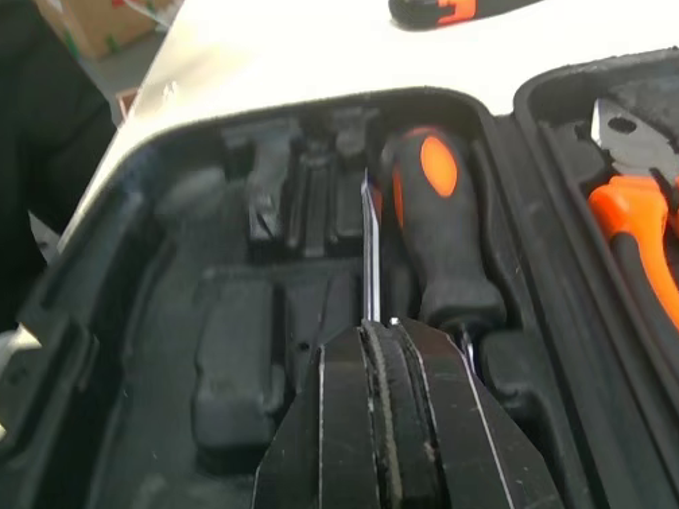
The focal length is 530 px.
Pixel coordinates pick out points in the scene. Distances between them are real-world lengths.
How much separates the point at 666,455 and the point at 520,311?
1.74 inches

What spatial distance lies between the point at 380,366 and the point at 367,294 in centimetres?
5.8

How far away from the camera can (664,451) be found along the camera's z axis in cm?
9.8

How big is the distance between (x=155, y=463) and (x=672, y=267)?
0.496ft

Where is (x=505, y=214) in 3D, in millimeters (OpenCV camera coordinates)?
(49, -12, 155)

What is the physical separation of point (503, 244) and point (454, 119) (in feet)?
0.234

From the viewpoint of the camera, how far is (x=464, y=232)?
151 millimetres

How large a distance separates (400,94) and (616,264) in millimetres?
112

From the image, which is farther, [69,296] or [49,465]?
[69,296]

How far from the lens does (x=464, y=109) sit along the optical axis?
19.8cm

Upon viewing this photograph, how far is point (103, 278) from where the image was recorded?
0.169m

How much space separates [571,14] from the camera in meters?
0.305

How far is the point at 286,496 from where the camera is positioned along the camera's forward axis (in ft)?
0.187

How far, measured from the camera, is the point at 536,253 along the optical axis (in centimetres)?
13.8

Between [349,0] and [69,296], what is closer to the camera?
[69,296]

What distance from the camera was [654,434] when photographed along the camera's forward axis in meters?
0.101

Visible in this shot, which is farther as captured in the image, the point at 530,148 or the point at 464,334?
the point at 530,148

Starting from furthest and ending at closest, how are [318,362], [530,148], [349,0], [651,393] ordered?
[349,0] > [530,148] > [651,393] > [318,362]

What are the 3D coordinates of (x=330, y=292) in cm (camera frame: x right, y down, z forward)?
(-0.2, 1.1, 15.2)

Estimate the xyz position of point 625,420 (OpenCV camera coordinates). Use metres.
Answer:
(0.058, 0.033, 0.103)

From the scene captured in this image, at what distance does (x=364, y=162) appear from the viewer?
19.9 cm

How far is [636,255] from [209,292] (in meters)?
0.127

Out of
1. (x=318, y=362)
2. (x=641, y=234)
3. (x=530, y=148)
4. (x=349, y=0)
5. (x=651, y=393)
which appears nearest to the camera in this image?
(x=318, y=362)
